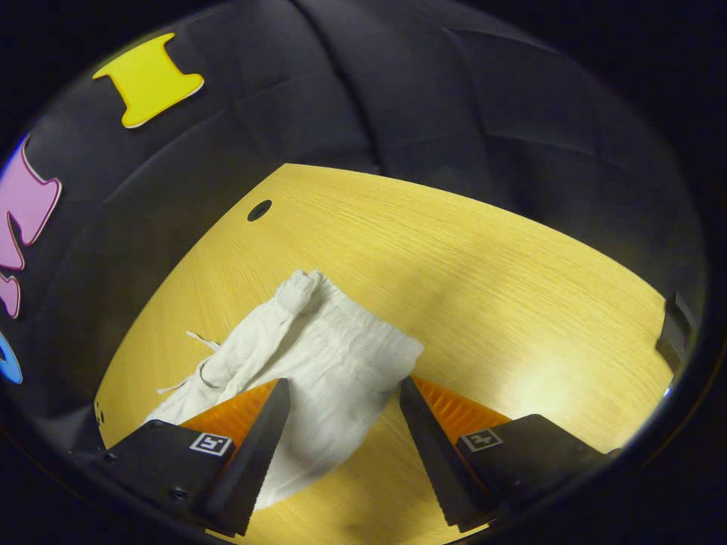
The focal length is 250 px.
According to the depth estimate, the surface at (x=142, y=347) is 12 in from the camera.
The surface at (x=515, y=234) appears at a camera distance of 7 in.
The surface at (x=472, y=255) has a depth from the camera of 7 in.
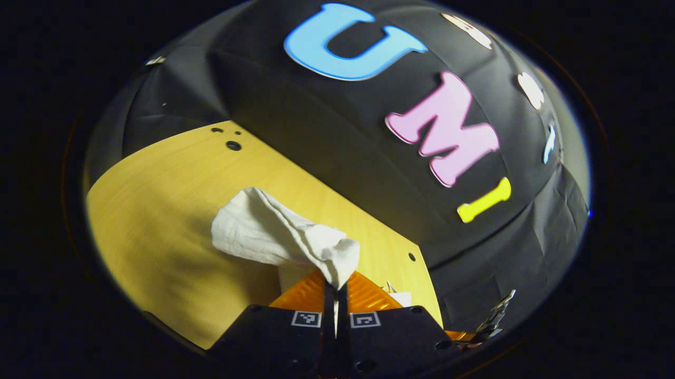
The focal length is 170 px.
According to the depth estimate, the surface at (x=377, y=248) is 23 in from the camera.
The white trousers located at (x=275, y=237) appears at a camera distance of 5 in.
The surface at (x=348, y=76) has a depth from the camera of 13 in.
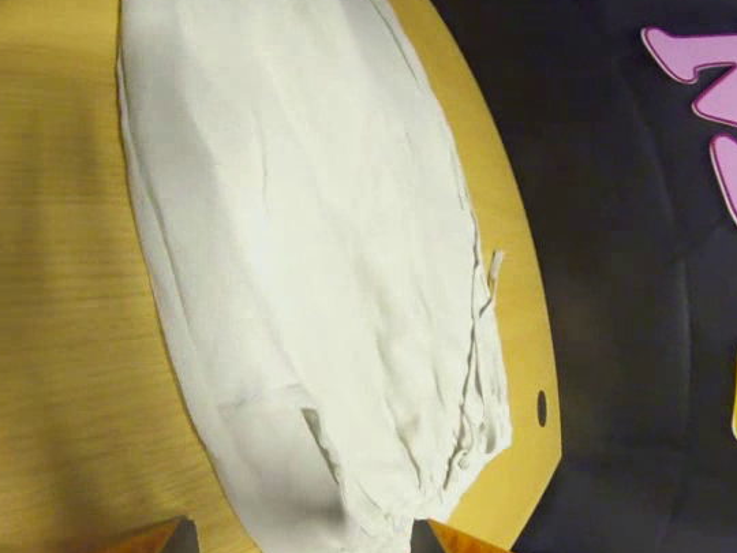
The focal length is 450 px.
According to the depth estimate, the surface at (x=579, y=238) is 27 in from the camera.
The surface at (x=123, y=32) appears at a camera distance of 6 in.
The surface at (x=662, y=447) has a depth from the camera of 22 in.
